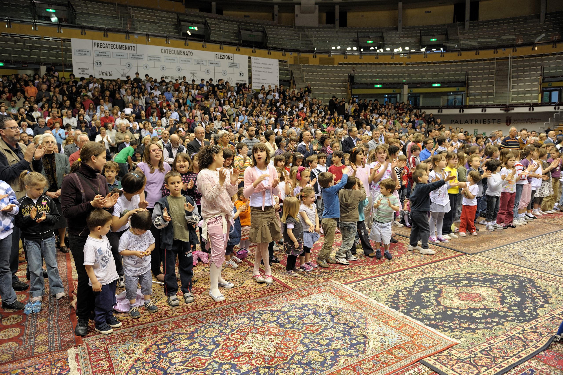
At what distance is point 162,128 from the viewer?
38.2ft

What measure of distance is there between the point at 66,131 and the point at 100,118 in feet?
5.16

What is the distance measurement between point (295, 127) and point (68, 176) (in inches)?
392

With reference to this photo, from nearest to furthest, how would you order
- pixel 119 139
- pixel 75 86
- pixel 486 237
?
pixel 486 237, pixel 119 139, pixel 75 86

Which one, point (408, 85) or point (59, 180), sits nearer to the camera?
point (59, 180)

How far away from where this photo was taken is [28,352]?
126 inches

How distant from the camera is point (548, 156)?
9.11m

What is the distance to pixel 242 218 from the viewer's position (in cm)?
550

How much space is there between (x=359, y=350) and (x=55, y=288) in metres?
3.39

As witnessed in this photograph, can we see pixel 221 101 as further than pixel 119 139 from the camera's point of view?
Yes

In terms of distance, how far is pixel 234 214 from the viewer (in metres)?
5.05

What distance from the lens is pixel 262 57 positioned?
835 inches

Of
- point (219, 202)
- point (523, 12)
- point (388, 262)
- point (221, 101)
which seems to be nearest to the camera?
point (219, 202)

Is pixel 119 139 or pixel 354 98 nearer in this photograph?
pixel 119 139

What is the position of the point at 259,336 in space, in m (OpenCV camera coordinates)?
(-0.20, 1.37, 3.40)

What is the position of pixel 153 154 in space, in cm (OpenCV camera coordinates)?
(-158, -40, 455)

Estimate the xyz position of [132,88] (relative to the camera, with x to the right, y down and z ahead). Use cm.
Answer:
(-574, -382, 1427)

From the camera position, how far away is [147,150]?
457cm

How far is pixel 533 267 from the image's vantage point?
5062 mm

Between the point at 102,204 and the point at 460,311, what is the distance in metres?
3.73

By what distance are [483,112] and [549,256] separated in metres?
19.8

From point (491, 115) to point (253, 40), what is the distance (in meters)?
15.3

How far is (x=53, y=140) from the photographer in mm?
4906
